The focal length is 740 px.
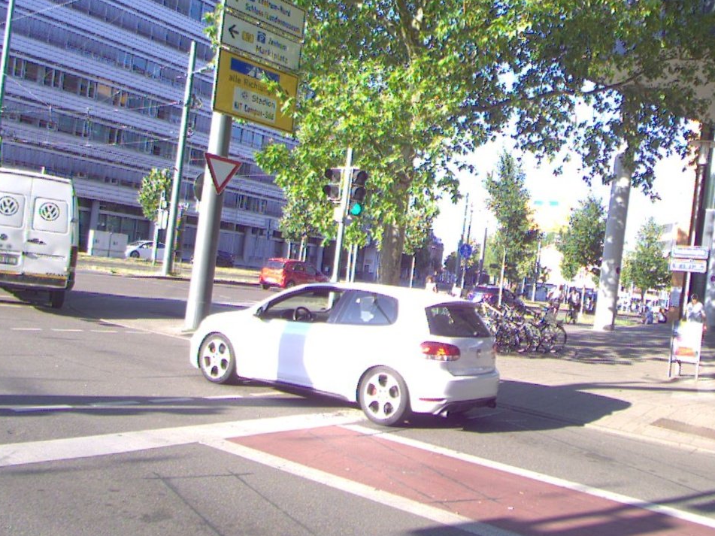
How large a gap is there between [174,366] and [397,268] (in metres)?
8.20

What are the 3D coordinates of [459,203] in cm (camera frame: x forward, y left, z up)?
(1657, -232, 141)

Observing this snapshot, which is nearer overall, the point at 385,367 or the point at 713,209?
the point at 385,367

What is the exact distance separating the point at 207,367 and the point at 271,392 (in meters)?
0.89

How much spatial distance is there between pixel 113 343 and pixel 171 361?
65.1 inches

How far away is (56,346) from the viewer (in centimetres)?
1117

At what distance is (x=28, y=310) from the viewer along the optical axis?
51.9 ft

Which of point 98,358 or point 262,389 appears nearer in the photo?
point 262,389

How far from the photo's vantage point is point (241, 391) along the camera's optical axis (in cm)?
921

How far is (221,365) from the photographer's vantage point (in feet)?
31.0

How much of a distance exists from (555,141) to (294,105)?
6295mm

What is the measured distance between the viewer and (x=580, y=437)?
847cm

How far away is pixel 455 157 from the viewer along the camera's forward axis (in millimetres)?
16136

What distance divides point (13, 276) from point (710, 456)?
12.7m

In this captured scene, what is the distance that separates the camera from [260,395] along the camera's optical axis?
29.9ft

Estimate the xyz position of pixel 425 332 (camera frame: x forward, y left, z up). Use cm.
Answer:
(790, -74, -67)

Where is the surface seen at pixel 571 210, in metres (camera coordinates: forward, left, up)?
(47.36, -13.99, 3.68)

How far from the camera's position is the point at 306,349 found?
8.62 m

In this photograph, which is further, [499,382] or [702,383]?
[702,383]

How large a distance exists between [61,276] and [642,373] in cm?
1255

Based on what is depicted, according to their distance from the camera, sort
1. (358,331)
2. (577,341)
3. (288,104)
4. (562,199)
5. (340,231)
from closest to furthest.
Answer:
(358,331)
(288,104)
(340,231)
(577,341)
(562,199)

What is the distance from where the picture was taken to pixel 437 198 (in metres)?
17.0

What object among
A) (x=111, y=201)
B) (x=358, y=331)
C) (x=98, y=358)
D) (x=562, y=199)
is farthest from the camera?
(x=111, y=201)
